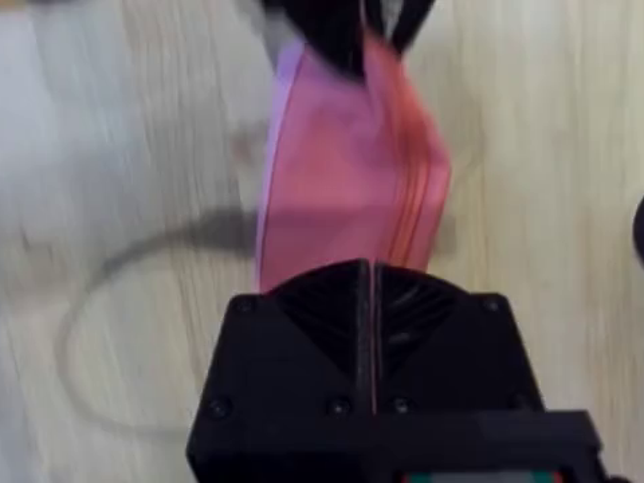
Prompt: From where the camera stands, is the surface at [633, 380] or the surface at [121, 208] closer?
Response: the surface at [121, 208]

Prompt: Work out how far the surface at [216, 207] is from the camera's viewpoint. Round it.
Response: about 0.30 meters

Prompt: What's the depth to the surface at [121, 448]? Round it.
Response: about 0.31 meters

Prompt: Estimate the real-world distance between the surface at [251, 109] and the surface at [121, 208]. Round it.
Response: about 0.09 meters

Prompt: distance camera the surface at [114, 440]
Round it.
Response: about 0.31 meters

